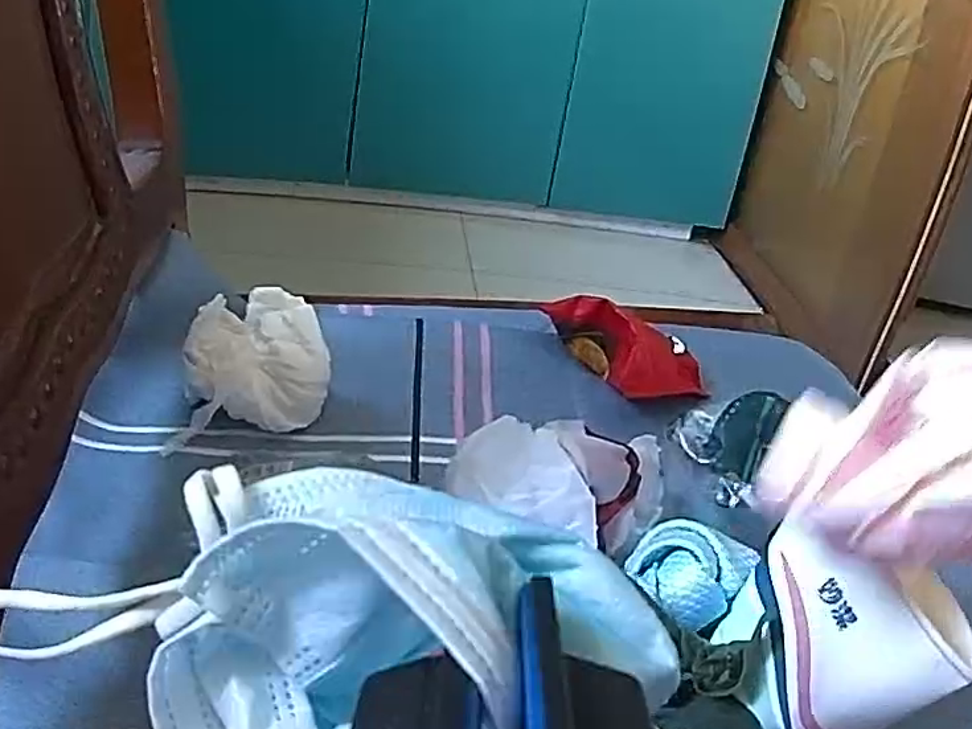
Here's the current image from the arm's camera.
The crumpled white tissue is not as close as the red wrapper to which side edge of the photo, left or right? Right
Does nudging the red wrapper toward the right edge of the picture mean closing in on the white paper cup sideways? Yes
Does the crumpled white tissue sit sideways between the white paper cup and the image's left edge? Yes
